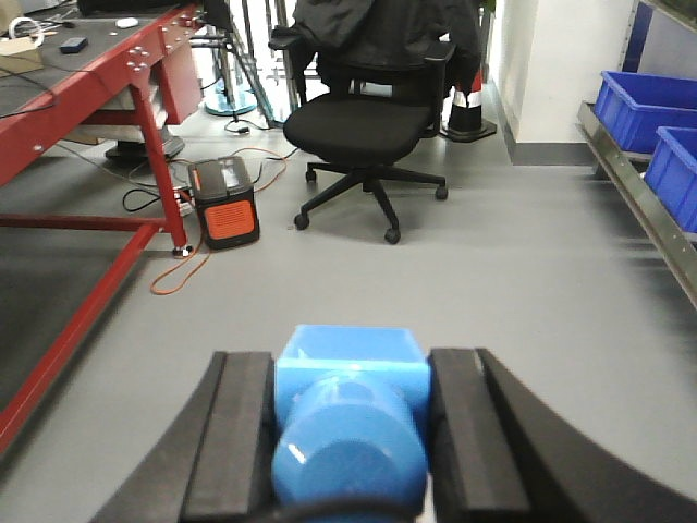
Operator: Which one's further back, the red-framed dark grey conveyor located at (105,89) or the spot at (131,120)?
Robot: The farther one is the spot at (131,120).
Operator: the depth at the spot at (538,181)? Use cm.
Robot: Roughly 237.2cm.
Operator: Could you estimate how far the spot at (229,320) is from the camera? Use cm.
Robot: Around 175.2cm.
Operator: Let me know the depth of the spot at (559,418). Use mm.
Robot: Roughly 88mm.
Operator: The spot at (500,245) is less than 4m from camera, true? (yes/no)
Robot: yes
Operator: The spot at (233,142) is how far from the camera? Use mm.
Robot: I'd estimate 2855mm.
